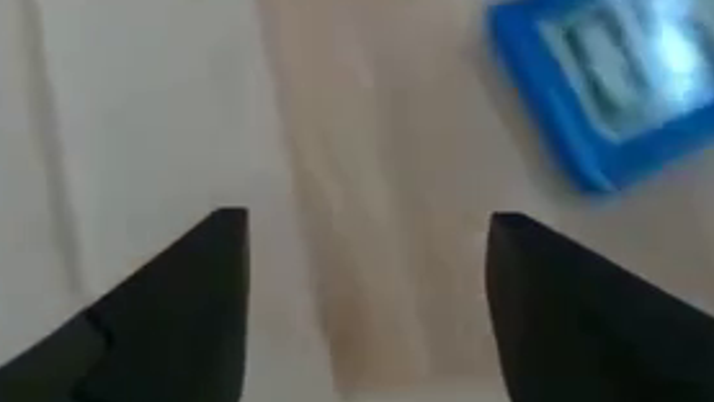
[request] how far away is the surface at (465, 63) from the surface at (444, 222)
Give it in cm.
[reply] 2.8cm
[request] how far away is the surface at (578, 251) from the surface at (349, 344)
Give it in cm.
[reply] 6.4cm
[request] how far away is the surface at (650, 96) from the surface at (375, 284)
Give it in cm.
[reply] 5.5cm
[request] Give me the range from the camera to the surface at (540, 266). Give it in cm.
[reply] 9.1cm
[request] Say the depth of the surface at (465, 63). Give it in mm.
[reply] 147mm
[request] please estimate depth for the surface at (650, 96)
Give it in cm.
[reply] 13.1cm
